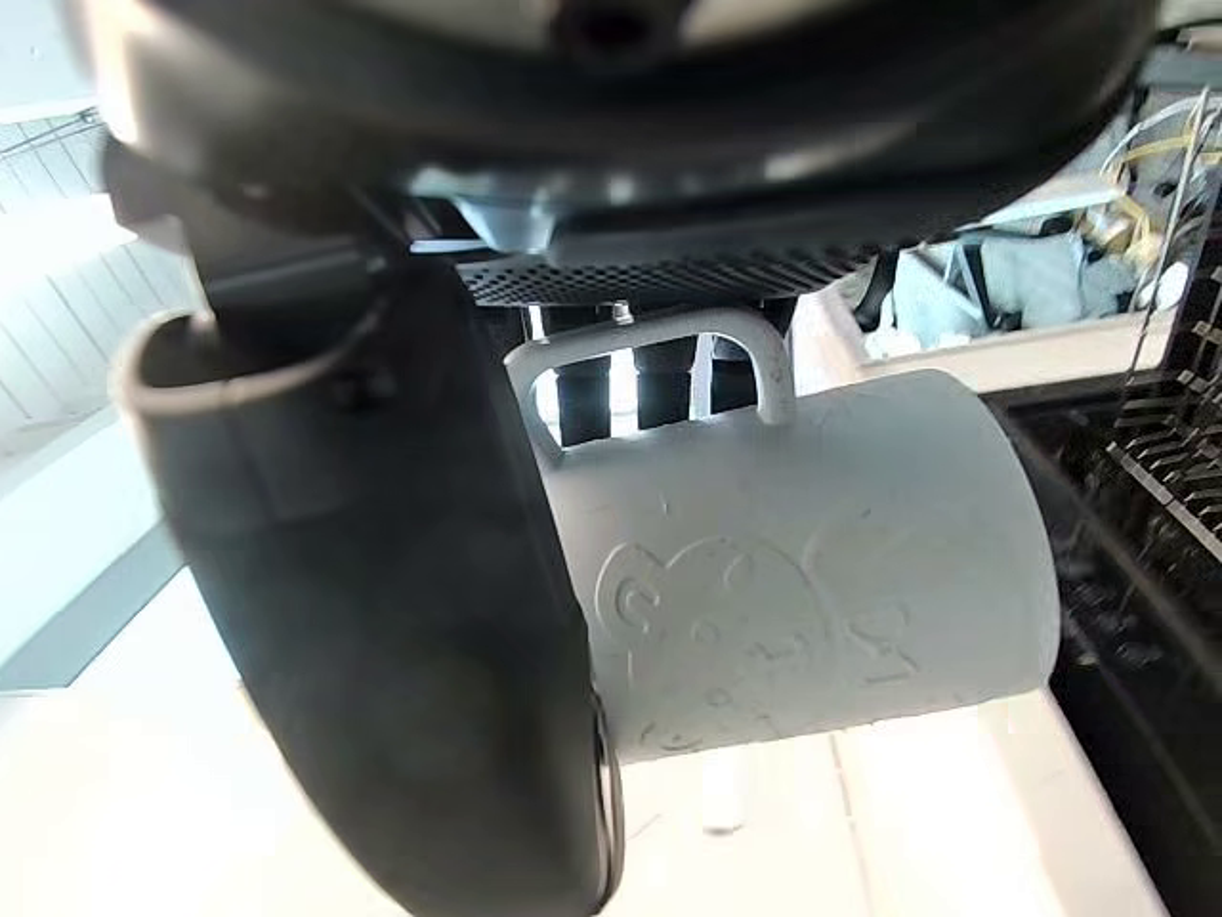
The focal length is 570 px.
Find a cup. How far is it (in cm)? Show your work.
Location: (820, 572)
Opposite edges: (753, 316), (828, 731)
Size in pixels = sqrt((828 - 753)^2 + (731 - 316)^2) = 422 px
True size: about 7.0 cm
Distance = focal length * true size / size in pixels = 570 * 7.0 / 422 = 9.5 cm
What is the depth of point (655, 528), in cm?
9.8
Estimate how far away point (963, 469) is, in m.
0.094
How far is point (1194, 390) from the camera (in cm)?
54.7
